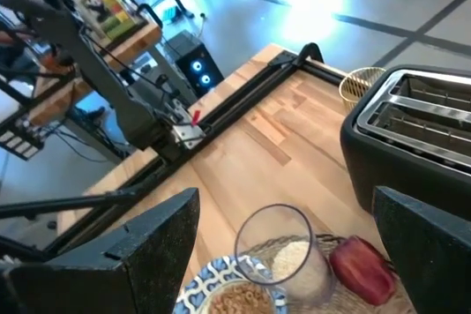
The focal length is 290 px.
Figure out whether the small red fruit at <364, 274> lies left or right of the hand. right
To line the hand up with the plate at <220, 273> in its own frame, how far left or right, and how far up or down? Left: 7.8 centimetres / down: 26.5 centimetres.
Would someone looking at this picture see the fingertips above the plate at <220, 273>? Yes.
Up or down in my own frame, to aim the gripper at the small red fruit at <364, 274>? Down.
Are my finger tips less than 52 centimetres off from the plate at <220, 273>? Yes.
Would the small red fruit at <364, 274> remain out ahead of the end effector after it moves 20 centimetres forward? No.
